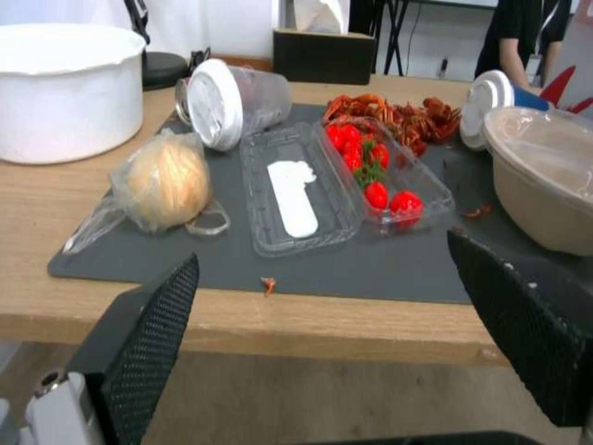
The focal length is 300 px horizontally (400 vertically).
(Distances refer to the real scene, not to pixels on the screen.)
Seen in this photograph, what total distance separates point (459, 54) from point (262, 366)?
2.862 meters

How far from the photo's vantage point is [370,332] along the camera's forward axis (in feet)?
0.790

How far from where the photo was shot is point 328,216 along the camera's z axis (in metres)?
0.326

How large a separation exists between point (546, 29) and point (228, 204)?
7.225 ft

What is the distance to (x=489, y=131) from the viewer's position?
0.351 metres

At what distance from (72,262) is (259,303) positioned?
0.548 feet

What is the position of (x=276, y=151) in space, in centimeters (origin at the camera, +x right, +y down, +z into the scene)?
(-2.7, -7.9, 42.4)

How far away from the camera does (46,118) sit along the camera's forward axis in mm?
343

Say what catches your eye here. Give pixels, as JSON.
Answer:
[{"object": "clear box", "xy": [303, 186]}]

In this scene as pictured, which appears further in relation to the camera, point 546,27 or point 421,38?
point 421,38

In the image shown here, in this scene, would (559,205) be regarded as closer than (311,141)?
Yes

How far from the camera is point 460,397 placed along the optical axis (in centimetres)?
109.5

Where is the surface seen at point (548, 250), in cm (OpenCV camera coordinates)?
(26.7, 1.9, 31.6)

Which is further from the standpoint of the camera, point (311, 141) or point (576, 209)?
point (311, 141)

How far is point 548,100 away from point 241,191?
0.533m

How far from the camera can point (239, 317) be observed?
0.238m

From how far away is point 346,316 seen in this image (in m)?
0.250

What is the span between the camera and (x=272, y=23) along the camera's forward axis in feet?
2.368
